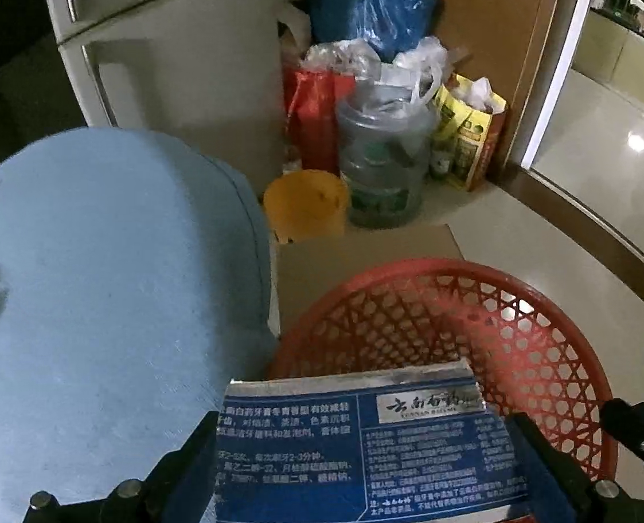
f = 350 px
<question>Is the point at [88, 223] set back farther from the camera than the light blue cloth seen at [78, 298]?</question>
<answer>Yes</answer>
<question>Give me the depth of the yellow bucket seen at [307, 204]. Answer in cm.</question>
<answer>Its depth is about 88.5 cm.</answer>
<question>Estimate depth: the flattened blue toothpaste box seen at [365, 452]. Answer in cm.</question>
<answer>Its depth is about 8.8 cm.</answer>
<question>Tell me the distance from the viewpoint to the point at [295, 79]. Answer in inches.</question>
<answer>About 35.6 in.</answer>
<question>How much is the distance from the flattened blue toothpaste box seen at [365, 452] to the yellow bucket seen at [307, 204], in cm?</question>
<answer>roughly 82.3 cm</answer>
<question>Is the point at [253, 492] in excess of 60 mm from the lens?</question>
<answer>Yes</answer>
